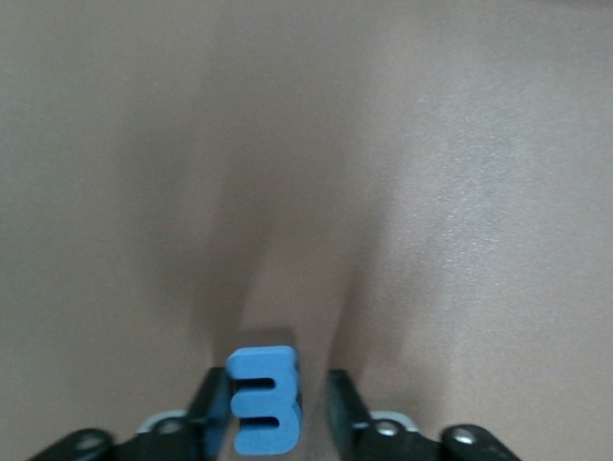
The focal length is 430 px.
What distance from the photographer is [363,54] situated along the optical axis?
0.149 m

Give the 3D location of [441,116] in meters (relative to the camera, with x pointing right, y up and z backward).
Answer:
(0.046, 0.039, -0.147)

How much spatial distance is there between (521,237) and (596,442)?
0.240ft

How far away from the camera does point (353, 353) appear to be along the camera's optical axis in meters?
0.151

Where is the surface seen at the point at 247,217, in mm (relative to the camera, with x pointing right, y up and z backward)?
(-21, 5, -154)

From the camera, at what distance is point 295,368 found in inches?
5.77

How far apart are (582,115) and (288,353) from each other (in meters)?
0.126

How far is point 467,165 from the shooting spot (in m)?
0.146

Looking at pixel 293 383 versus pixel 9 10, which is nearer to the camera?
pixel 293 383

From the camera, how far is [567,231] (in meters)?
0.143

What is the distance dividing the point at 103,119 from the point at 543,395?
18.5 centimetres

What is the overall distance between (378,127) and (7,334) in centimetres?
16.2

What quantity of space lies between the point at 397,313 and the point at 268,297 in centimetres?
4.6

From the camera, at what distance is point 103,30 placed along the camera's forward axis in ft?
0.521

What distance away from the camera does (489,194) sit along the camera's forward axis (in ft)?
0.478

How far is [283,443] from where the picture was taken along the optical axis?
14.4cm

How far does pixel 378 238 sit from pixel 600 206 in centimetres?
7.4

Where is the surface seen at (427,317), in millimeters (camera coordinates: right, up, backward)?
(42, -30, -148)

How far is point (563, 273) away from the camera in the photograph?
143 mm
